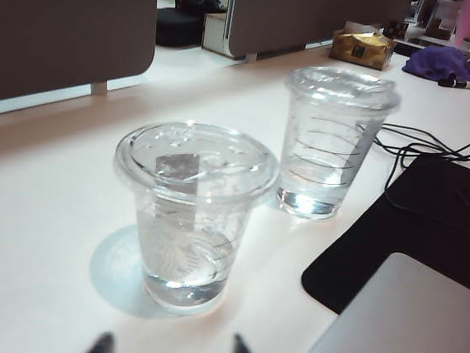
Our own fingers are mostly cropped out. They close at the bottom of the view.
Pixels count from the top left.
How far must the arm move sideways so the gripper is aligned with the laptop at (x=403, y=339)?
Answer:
Right 12.7 centimeters
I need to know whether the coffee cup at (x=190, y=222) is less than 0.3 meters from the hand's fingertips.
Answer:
Yes
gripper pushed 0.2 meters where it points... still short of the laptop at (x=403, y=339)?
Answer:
No
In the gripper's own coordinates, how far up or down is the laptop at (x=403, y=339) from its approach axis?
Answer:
Down 11.0 centimeters
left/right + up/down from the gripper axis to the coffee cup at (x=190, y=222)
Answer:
Left 0.3 centimeters, then down 3.7 centimeters
